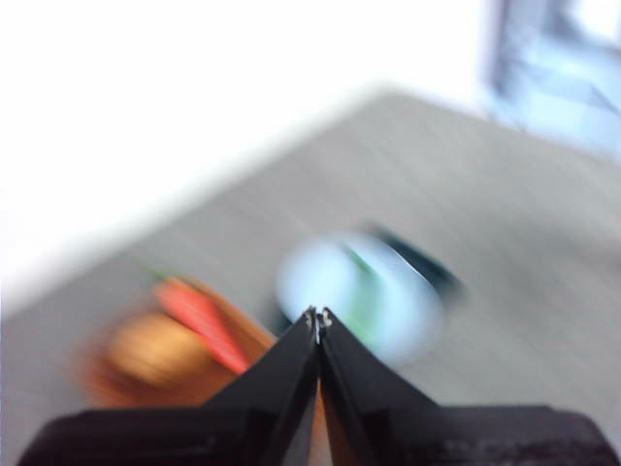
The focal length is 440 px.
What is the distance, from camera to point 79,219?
29.12 inches

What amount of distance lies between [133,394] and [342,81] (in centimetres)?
83.7

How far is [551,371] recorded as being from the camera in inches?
22.02

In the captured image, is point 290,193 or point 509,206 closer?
point 509,206

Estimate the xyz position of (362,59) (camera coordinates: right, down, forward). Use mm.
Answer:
(112, -436, 1108)

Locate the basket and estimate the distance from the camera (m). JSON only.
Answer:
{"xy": [191, 390], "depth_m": 0.567}

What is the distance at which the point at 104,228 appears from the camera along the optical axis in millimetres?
781

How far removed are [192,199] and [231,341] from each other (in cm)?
37.8

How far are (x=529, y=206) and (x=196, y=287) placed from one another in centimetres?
58.8

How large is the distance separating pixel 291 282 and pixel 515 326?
1.083 ft

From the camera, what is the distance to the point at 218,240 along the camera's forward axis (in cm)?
78.5

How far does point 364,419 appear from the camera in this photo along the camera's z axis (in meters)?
0.070

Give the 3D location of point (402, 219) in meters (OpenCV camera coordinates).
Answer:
(0.151, -0.025, 0.790)

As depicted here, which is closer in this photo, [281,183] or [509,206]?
[509,206]

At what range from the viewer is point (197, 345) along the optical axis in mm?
581

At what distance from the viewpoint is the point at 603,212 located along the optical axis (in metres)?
0.764

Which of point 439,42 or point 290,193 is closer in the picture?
point 290,193

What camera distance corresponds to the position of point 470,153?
0.917 m
